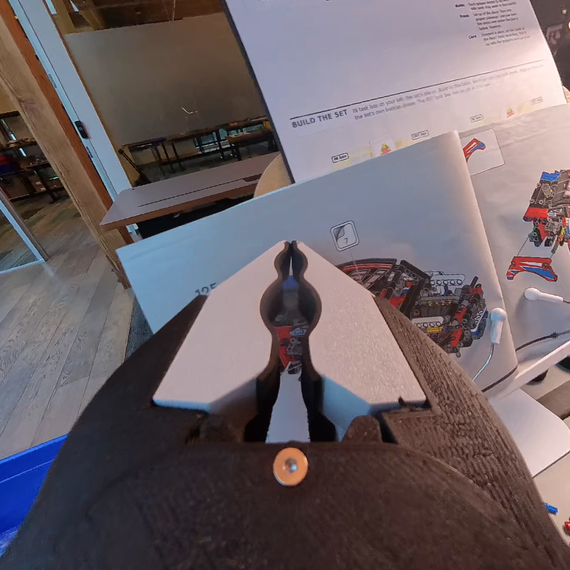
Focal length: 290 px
* **real distance point (x=298, y=387) to point (x=83, y=105):** 3587 millimetres
* **distance camera to point (x=90, y=138):** 2802 millimetres
* **estimated 3D distance, point (x=216, y=8) to point (x=159, y=445):** 3880 millimetres
* **3D dist point (x=90, y=138) to point (x=551, y=326):** 3646 millimetres
* **distance from camera to point (x=159, y=445):** 59 millimetres
* **camera depth of point (x=298, y=387):** 187 millimetres
* **distant one of point (x=551, y=326), point (x=338, y=282):** point (x=551, y=326)
* **camera-to-point (x=83, y=105) distance:** 2671 millimetres
